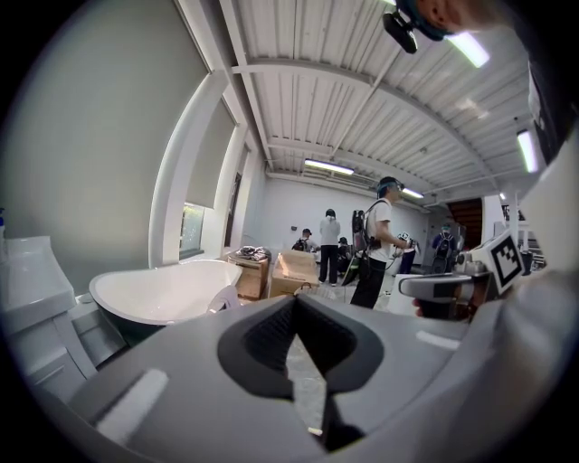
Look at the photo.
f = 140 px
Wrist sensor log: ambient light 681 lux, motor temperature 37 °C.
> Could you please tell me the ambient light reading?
The ambient light reading is 681 lux.
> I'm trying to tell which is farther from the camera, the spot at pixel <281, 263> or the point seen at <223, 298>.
spot at pixel <281, 263>
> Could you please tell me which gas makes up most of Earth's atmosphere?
Nitrogen makes up most of Earth's atmosphere.
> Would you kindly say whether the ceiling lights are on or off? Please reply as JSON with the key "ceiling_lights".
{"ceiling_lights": "on"}
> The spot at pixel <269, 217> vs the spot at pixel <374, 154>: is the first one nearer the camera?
Nope
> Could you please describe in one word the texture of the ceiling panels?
Corrugated
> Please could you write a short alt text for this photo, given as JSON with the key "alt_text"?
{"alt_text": "Fisheye view past a dark gripper of a white room with a bathtub, cardboard boxes and several people standing in the background"}
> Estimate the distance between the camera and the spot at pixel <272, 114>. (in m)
1.86
